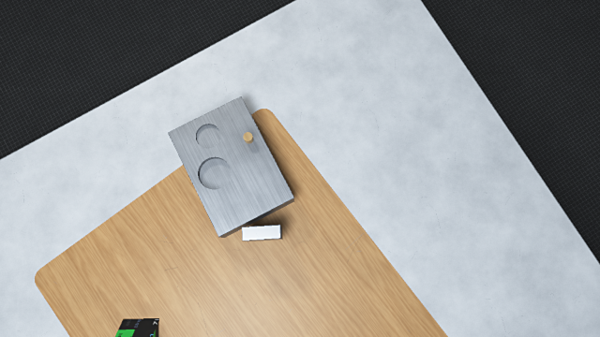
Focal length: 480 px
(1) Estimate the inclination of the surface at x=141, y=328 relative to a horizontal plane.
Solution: About 56°
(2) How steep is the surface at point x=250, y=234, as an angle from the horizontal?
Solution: About 1°
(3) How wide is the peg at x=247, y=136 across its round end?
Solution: About 0.5 in
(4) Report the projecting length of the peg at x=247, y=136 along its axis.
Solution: About 0.6 in
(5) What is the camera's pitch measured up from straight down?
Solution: About 10°
